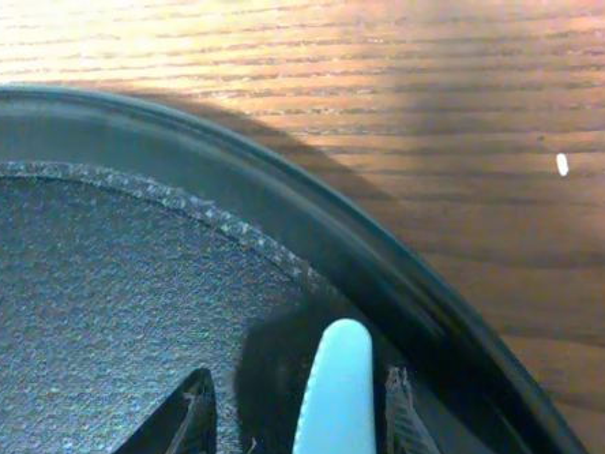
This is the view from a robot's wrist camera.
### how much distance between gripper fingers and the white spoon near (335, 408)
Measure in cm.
Roughly 1.0 centimetres

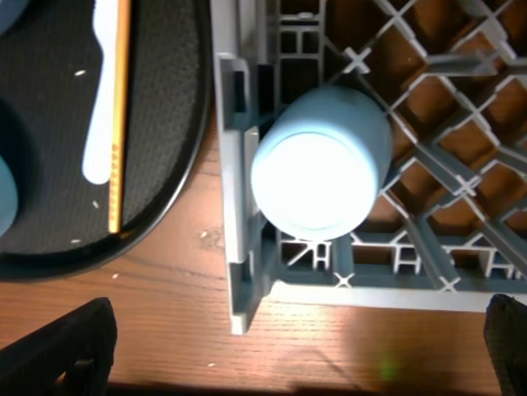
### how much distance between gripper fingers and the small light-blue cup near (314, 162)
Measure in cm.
Roughly 7.3 centimetres

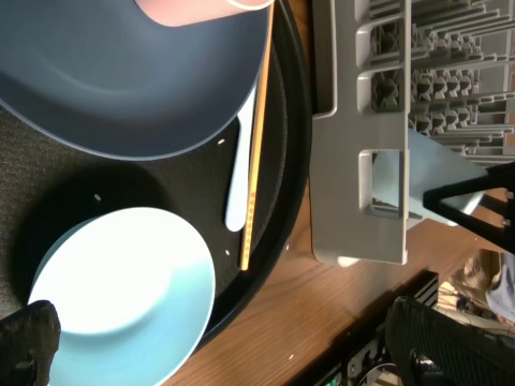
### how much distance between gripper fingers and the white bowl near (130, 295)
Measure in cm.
Roughly 17.6 centimetres

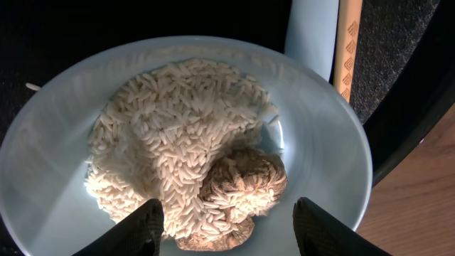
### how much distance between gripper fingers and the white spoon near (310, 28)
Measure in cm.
Roughly 8.1 centimetres

